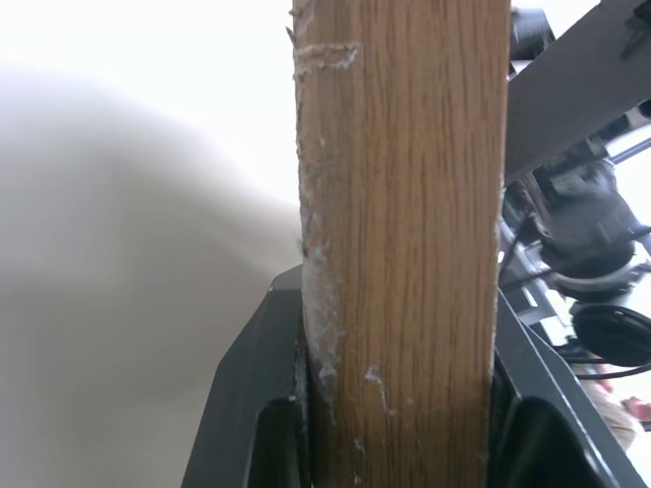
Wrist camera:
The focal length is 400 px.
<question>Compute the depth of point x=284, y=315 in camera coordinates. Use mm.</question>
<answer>That's 71mm.</answer>
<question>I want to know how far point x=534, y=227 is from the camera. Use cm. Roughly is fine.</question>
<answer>It's roughly 30cm from the lens.</answer>
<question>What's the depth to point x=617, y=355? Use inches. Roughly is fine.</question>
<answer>It's about 12in away.</answer>
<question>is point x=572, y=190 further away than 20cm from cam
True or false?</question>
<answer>True.</answer>
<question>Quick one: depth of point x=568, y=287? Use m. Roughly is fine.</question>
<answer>Roughly 0.31m from the viewpoint.</answer>
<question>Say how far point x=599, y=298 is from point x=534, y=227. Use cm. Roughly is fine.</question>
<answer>Approximately 8cm.</answer>
